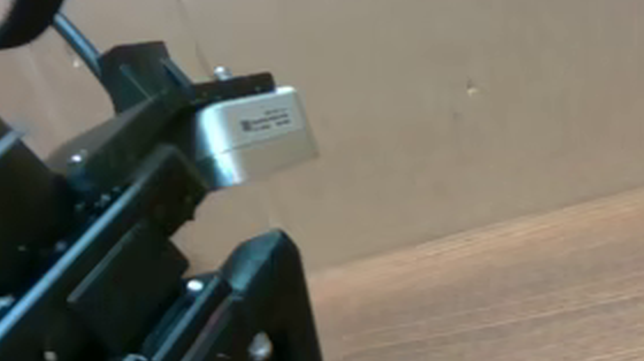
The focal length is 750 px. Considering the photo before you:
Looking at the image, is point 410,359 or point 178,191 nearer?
point 178,191

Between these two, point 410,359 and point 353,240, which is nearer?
point 410,359

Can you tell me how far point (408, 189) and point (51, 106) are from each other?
0.978 ft

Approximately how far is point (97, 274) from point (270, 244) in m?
0.038

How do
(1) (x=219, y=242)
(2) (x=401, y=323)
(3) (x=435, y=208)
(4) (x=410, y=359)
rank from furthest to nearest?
1. (1) (x=219, y=242)
2. (3) (x=435, y=208)
3. (2) (x=401, y=323)
4. (4) (x=410, y=359)

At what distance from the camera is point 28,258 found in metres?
0.156

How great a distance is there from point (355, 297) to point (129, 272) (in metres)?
0.441

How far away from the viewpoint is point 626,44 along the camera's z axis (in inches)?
21.76

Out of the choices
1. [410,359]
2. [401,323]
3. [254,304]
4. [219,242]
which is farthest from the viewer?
[219,242]

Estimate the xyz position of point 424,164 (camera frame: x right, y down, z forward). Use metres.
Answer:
(0.085, -0.012, 0.610)

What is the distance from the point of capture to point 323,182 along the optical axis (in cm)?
63.0

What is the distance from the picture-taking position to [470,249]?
589 mm

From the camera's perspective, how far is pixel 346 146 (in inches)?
24.27

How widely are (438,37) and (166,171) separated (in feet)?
1.455

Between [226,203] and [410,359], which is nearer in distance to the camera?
[410,359]

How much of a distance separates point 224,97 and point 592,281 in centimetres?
34.8

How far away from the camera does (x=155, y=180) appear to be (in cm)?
15.9

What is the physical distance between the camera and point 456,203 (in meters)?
0.617

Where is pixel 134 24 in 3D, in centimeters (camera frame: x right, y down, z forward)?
(-14.1, -11.8, 61.0)

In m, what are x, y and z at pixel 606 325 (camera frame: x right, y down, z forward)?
(0.171, 0.087, 0.428)

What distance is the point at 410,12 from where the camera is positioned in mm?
572

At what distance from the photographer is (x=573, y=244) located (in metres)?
0.538
